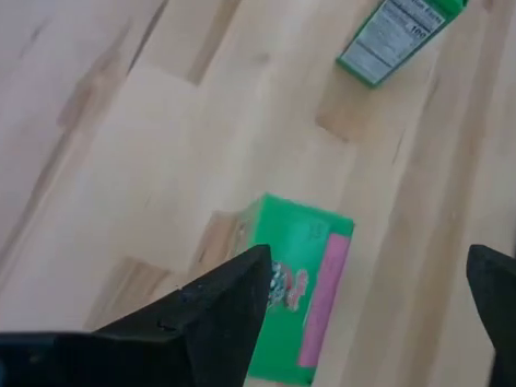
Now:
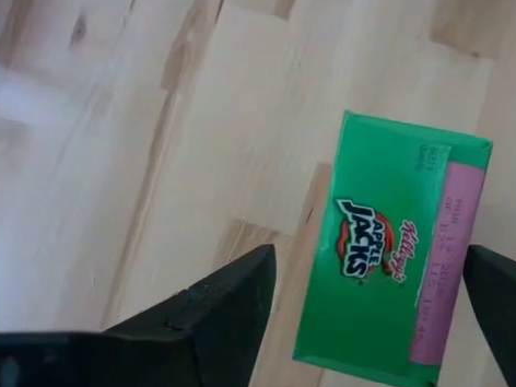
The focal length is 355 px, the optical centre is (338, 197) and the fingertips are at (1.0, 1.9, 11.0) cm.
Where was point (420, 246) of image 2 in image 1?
[308, 287]
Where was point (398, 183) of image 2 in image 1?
[297, 245]
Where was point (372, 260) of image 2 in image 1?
[276, 296]
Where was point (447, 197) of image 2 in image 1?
[326, 256]
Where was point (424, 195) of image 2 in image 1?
[313, 254]
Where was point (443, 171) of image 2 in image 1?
[325, 239]
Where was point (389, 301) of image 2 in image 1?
[286, 323]
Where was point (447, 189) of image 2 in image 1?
[327, 251]
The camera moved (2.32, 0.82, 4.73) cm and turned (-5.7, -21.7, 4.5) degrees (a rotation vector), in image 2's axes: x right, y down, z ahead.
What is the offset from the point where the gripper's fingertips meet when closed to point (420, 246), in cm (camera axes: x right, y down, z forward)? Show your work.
In image 1: (308, 287)
Lens distortion: small
With the camera's turn undone = (308, 287) rotated by (5.7, 21.7, -4.5) degrees = (451, 250)
Disparity in x = 451 - 420 = 31 px
Pixels from centre = 451 - 338 = 113 px
Depth = (focal length × move right - pixels from centre × move ahead) / disparity = (355 × 2.32 - 113 × 4.73) / 31 = (823.6 - 534.49) / 31 = 289.11 / 31 = 9.3 cm
Right of the camera = (x - centre x) × depth / focal length = (420 - 338) × 9.3 / 355 = 2.1 cm
Down from the camera = (y - centre y) × depth / focal length = (246 - 197) × 9.3 / 355 = 1.3 cm
Offset = (right, down, depth) - fingertips = (2.1, 1.3, 9.3) - (1.0, 1.9, 11.0) = (1.1, -0.6, -1.7) cm
Would closing now pinch that exact spot? maybe
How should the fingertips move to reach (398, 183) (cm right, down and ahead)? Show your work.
In image 1: (297, 245)
Lens distortion: small
With the camera's turn undone = (297, 245) rotated by (5.7, 21.7, -4.5) degrees = (436, 208)
Disparity in x = 436 - 398 = 38 px
Pixels from centre = 436 - 338 = 98 px
Depth = (focal length × move right - pixels from centre × move ahead) / disparity = (355 × 2.32 - 98 × 4.73) / 38 = (823.6 - 463.54) / 38 = 360.06 / 38 = 9.5 cm
Right of the camera = (x - centre x) × depth / focal length = (398 - 338) × 9.5 / 355 = 1.6 cm
Down from the camera = (y - centre y) × depth / focal length = (183 - 197) × 9.5 / 355 = -0.4 cm
Offset = (right, down, depth) - fingertips = (1.6, -0.4, 9.5) - (1.0, 1.9, 11.0) = (0.6, -2.3, -1.5) cm
Would closing now pinch that exact spot? no
